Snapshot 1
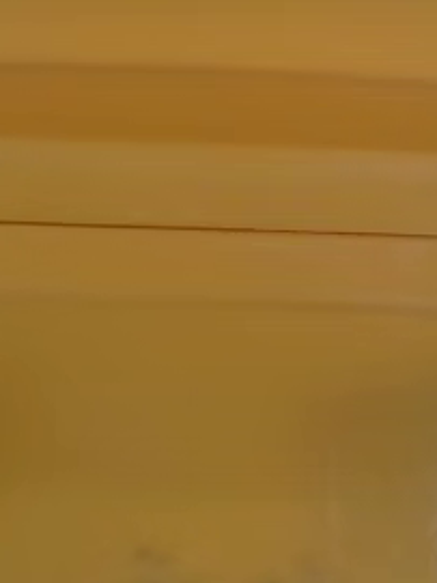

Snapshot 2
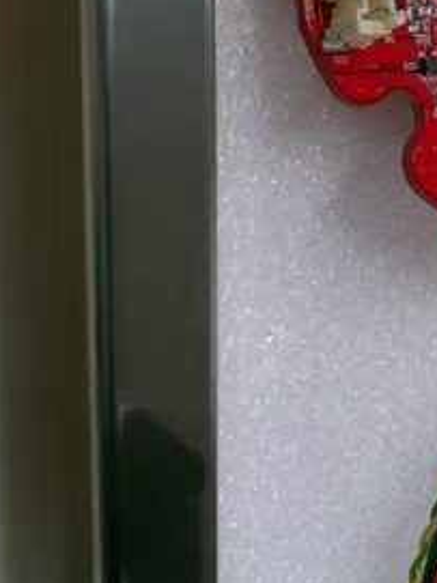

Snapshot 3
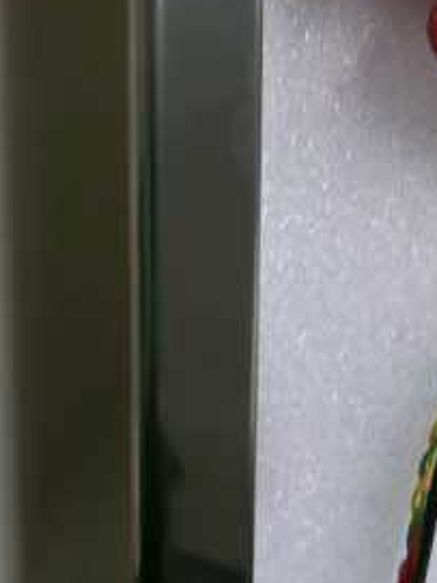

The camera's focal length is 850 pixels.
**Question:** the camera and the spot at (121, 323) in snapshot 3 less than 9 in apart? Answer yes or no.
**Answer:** yes

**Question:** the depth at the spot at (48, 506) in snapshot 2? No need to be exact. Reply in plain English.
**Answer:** The camera sees the spot at (48, 506) in snapshot 2 at a depth of 4 in.

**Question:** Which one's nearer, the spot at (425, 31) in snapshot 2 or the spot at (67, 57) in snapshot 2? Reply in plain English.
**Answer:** Measured from the camera, the closer of the spot at (425, 31) in snapshot 2 and the spot at (67, 57) in snapshot 2 is the spot at (67, 57) in snapshot 2.

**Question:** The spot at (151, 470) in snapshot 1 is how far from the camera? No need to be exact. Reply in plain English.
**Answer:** The range from the camera to the spot at (151, 470) in snapshot 1 is 9 in.

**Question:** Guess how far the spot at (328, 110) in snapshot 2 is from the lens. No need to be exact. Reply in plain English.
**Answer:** Relative to the camera, the spot at (328, 110) in snapshot 2 sits at a depth of 5 in.

